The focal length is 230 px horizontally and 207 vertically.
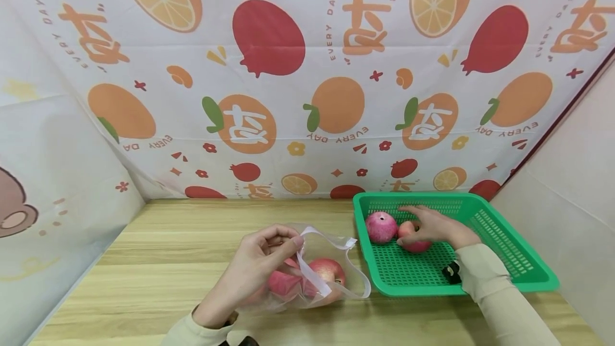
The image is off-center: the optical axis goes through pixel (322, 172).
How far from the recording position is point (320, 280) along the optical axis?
1.030 feet

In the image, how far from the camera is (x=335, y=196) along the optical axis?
68.8cm

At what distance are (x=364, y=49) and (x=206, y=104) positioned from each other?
1.036ft

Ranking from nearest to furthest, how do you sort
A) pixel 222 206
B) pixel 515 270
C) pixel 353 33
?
pixel 353 33
pixel 515 270
pixel 222 206

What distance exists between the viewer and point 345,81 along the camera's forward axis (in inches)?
16.78

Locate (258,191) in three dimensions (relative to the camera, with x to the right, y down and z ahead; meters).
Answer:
(-0.181, 0.060, 0.645)

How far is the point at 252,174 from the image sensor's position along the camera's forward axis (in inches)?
23.20

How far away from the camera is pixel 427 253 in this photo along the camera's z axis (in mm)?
555

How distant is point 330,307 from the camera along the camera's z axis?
17.28 inches

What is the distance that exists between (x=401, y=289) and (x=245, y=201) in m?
0.47

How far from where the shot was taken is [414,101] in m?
0.47

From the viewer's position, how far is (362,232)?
471 millimetres

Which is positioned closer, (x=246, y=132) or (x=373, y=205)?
(x=246, y=132)

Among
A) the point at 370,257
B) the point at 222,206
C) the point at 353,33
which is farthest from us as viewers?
the point at 222,206

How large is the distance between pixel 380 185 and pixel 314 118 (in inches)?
12.51

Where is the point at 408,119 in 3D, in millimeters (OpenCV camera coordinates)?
(193, -130, 507)

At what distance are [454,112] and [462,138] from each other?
0.317 ft

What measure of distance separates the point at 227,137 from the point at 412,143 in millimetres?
437

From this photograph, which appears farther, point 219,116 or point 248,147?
point 248,147

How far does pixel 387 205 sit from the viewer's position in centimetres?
58.4

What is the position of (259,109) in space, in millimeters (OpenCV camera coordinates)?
(-126, -141, 461)

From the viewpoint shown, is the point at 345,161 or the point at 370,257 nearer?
the point at 370,257

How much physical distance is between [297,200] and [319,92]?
37.8 centimetres
